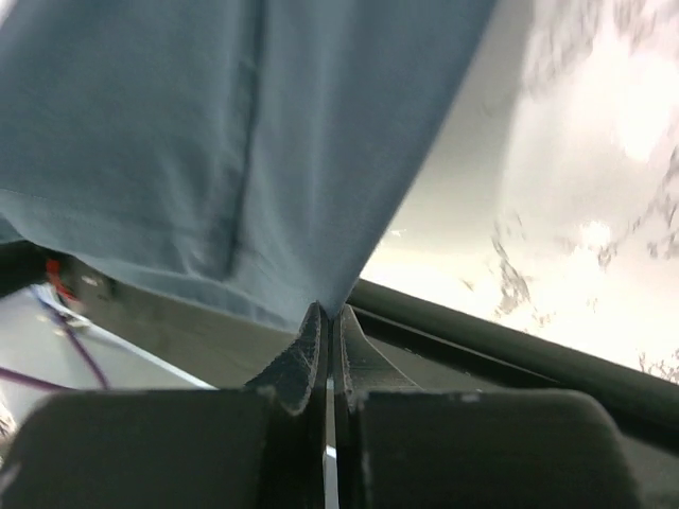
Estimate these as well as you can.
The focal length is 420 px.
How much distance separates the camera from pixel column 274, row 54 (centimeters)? roughly 20.0 centimeters
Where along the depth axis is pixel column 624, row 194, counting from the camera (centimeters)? roughly 16.1 centimeters
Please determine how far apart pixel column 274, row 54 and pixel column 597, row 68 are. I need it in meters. roughly 0.138 meters
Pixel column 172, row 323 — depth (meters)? roughly 0.341 meters
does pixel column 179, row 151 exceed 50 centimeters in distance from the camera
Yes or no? no
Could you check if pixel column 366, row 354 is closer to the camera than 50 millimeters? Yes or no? no
